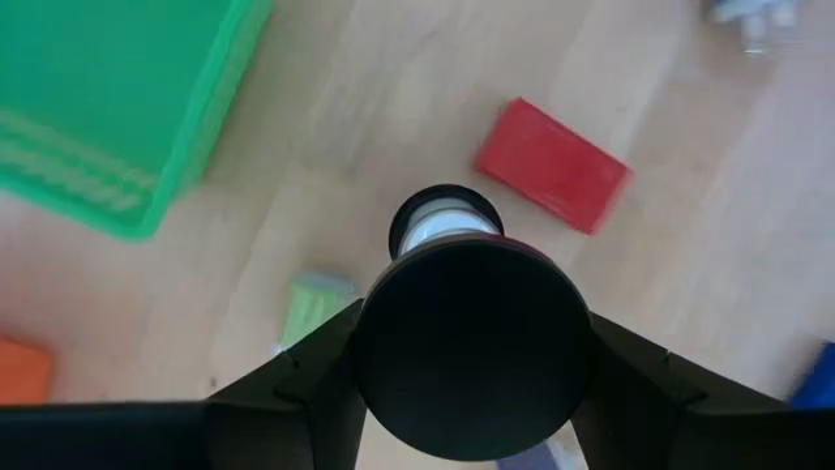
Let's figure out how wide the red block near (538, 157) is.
32 mm.
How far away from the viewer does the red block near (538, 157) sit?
177 mm.
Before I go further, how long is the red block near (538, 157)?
61 mm.
